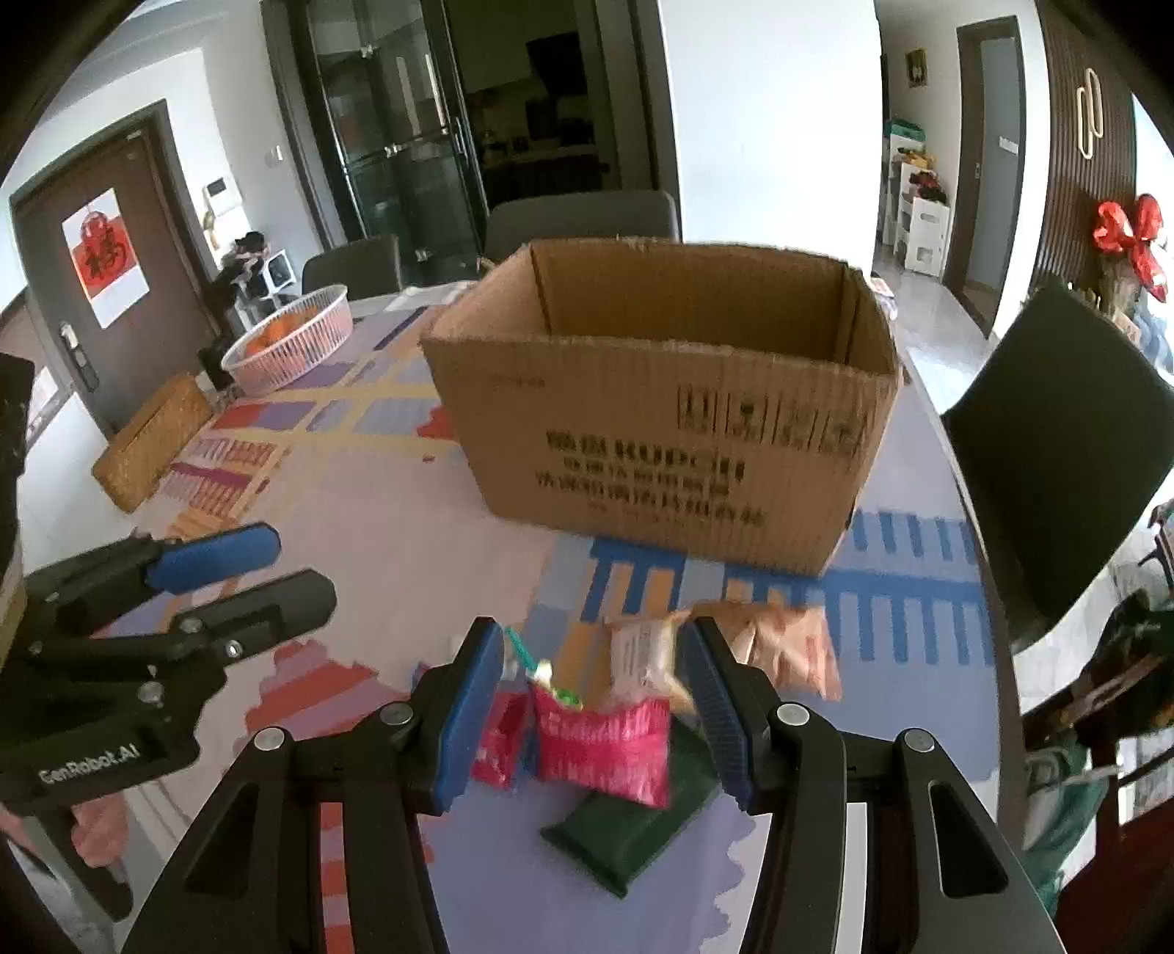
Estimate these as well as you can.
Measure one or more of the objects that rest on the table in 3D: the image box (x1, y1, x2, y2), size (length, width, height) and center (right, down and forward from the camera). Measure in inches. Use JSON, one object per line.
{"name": "red snack packet", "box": [533, 686, 671, 809], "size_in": [2.4, 1.7, 2.0], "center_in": [0.3, 5.0, 7.0]}

